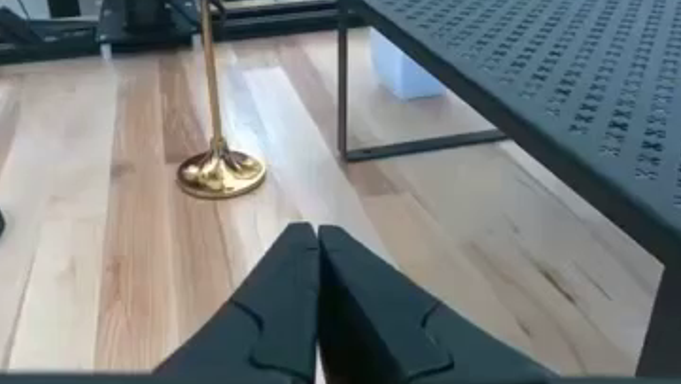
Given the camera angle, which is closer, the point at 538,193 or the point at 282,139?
the point at 538,193

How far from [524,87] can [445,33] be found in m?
0.074

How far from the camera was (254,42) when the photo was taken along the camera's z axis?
70.9 cm

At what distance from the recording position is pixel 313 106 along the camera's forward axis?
0.558 metres

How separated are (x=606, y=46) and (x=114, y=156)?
35.6cm

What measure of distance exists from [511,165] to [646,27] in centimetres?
17.6

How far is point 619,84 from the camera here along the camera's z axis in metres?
0.251

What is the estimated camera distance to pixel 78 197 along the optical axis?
425 mm

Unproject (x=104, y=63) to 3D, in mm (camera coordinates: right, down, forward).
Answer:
(-261, -142, 649)

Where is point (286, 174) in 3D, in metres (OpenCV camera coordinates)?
(-0.041, -0.013, 0.460)

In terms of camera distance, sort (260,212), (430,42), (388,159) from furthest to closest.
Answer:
(388,159), (260,212), (430,42)

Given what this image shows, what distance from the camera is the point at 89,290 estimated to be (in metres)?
0.344

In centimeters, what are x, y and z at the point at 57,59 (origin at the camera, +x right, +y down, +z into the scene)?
(-32.5, -15.2, 66.5)

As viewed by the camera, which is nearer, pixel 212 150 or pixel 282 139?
pixel 212 150

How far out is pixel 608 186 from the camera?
0.194m

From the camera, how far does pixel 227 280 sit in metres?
0.356

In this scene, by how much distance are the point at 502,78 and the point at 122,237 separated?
0.837 ft

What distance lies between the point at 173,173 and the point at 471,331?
0.410 metres

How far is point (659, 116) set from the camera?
0.740 ft

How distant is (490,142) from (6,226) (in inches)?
14.42

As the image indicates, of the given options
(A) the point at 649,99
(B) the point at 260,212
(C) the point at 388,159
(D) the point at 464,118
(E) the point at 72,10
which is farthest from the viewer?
(E) the point at 72,10

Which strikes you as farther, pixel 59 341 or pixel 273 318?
pixel 59 341

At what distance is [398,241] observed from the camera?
0.393m
